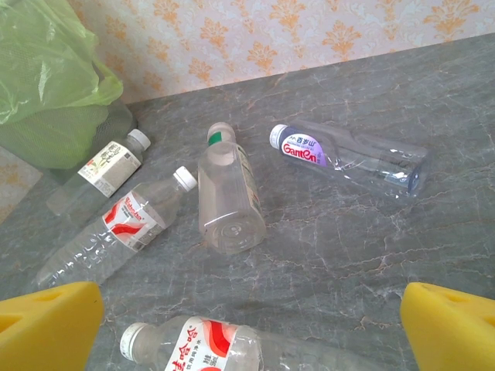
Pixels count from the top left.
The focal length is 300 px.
If a laser dot intended for the small white-labelled bottle near (233, 227) fell on the white-capped bottle near (145, 212), would the dot be off to the right or left of where it should be?

left

Viewing this photo upside down, on which side of the small white-labelled bottle near (233, 227) does the white-capped bottle near (145, 212) appear: left or right?

right

